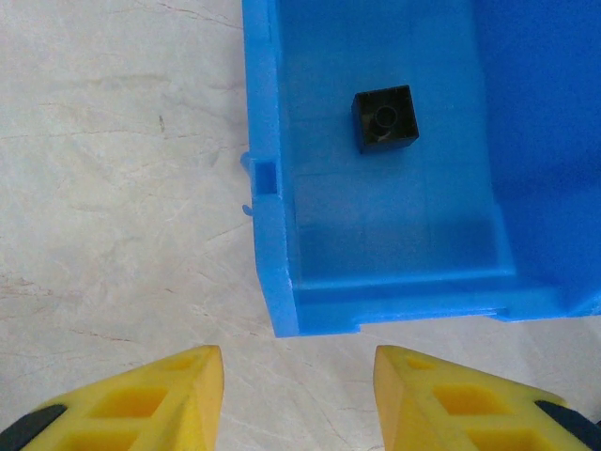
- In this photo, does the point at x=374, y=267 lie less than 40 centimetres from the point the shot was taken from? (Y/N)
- Y
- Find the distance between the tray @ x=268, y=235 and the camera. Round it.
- About 13 centimetres
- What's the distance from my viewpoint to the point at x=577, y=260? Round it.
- About 17 centimetres
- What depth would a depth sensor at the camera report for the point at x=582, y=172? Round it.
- About 16 centimetres
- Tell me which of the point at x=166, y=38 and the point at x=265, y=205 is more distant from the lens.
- The point at x=166, y=38
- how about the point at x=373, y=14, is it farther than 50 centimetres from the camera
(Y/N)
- N
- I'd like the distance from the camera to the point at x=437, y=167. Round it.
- About 23 centimetres
